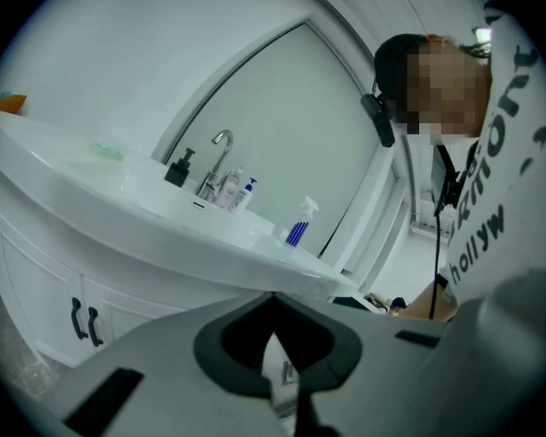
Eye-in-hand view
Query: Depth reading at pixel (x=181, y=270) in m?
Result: 0.127
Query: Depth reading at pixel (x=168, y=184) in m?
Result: 0.405
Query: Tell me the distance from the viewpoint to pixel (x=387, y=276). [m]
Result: 2.820
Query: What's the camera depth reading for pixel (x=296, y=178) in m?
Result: 1.003
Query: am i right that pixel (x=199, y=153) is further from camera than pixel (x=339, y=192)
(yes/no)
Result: no
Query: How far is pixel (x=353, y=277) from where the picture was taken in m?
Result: 1.909
